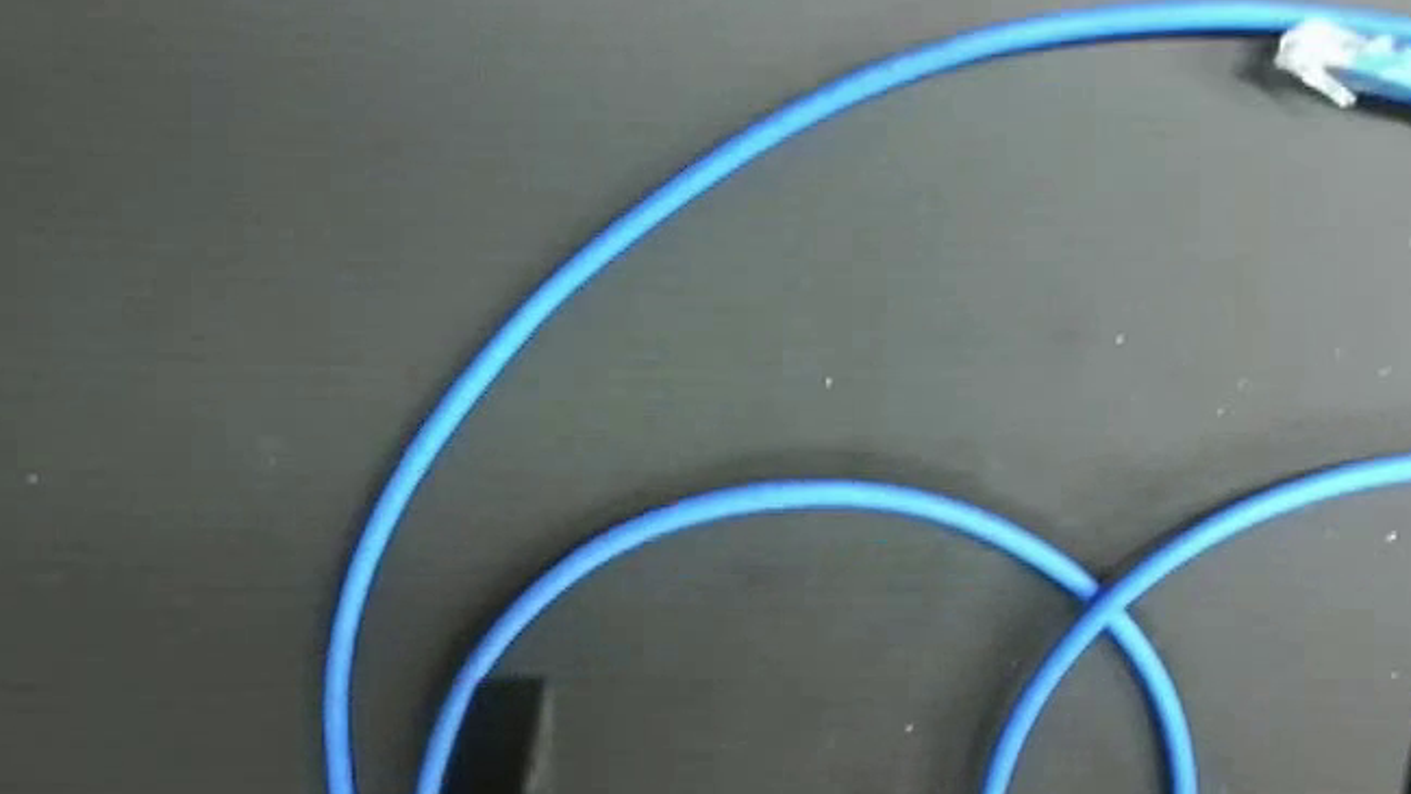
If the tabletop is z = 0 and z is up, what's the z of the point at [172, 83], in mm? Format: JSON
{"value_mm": 0}
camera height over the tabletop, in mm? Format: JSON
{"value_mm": 353}
